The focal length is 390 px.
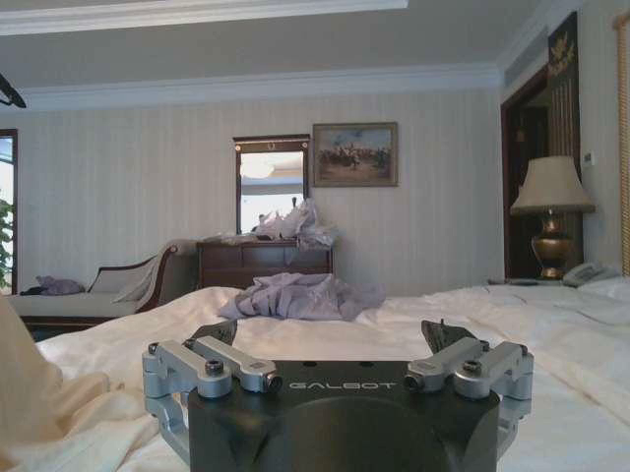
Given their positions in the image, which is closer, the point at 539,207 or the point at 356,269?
the point at 539,207

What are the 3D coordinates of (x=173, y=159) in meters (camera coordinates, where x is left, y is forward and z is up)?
(1.360, 3.835, 0.791)

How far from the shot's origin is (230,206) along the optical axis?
148.36 inches

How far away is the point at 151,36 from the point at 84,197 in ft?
5.959

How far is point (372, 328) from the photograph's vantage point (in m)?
0.991

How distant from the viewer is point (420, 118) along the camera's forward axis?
3.616 metres

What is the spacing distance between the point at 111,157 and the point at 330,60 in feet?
7.779

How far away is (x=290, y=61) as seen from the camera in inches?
136.47

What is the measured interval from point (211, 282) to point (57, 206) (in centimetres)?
200.8

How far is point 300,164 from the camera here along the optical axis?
12.088ft

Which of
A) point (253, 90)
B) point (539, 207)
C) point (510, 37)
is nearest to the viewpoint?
point (539, 207)

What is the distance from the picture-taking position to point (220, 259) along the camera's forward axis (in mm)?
3265

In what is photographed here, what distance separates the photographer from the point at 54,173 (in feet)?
12.928

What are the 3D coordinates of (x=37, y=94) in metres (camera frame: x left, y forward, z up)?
(2.841, 3.985, 1.508)

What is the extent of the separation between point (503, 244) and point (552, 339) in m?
3.113

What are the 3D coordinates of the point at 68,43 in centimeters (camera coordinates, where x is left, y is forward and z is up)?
(193.9, 306.2, 156.9)

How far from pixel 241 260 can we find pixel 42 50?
238.6cm

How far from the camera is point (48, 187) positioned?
3.941 metres

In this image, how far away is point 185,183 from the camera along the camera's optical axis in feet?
12.524

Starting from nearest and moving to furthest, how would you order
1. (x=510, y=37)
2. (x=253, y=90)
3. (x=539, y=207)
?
(x=539, y=207) < (x=510, y=37) < (x=253, y=90)

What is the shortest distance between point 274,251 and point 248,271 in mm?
278

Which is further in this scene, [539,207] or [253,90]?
[253,90]
